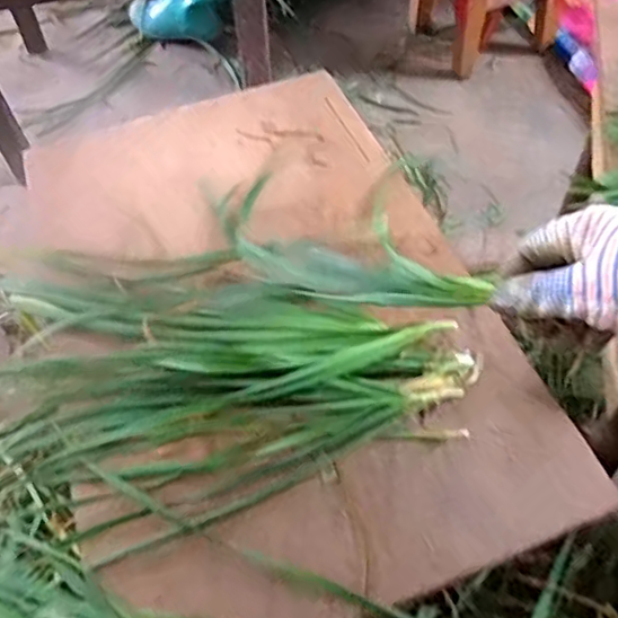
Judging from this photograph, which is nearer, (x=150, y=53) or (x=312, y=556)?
(x=312, y=556)

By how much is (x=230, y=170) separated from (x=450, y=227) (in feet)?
1.777

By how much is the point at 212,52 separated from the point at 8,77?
43.9cm

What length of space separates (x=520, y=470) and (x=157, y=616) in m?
0.255

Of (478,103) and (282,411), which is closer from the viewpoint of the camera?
(282,411)

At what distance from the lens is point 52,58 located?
1489 millimetres

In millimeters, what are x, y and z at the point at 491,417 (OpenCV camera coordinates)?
(132, 78, 513)

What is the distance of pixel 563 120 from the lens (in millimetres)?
1214

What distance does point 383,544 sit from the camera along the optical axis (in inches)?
18.11

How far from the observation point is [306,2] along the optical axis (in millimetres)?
1544

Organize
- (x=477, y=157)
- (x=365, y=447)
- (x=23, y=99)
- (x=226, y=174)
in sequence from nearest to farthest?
(x=365, y=447)
(x=226, y=174)
(x=477, y=157)
(x=23, y=99)

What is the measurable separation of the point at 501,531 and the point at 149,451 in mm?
245

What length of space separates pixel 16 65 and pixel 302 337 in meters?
1.230

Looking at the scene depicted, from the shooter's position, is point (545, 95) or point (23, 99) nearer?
point (545, 95)

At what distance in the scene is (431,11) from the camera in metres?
1.372

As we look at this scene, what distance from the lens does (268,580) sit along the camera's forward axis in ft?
1.495

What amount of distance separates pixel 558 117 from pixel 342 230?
2.554ft

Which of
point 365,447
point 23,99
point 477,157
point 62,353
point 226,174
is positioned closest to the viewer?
point 365,447

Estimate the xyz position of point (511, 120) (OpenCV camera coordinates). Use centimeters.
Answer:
(36.0, -33.6, 121.3)

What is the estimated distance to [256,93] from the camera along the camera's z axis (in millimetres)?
772

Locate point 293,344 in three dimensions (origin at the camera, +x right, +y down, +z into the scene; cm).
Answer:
(-1.2, 2.7, 53.1)

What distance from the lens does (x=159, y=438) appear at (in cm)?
51.7

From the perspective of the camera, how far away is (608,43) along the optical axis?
68.9 centimetres
